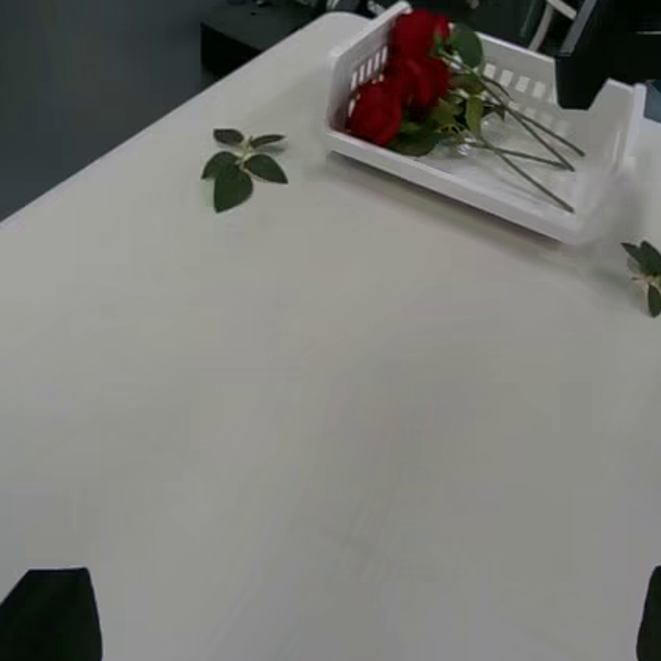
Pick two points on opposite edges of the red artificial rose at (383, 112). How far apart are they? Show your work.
Physical size ≈ 6.1 cm
Endpoints: (356, 103), (402, 119)
Apparent size = √((402 - 356)² + (119 - 103)²) = 49 px
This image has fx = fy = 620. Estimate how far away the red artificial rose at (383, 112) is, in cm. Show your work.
Depth = focal length · physical size / apparent size = 620 · 6.1 / 49 = 77.2 cm
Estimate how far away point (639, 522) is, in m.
0.482
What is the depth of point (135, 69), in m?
2.371
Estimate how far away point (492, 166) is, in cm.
81.2
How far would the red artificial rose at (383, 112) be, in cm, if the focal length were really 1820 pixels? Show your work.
Depth = focal length · physical size / apparent size = 1820 · 6.1 / 49 = 226.6 cm
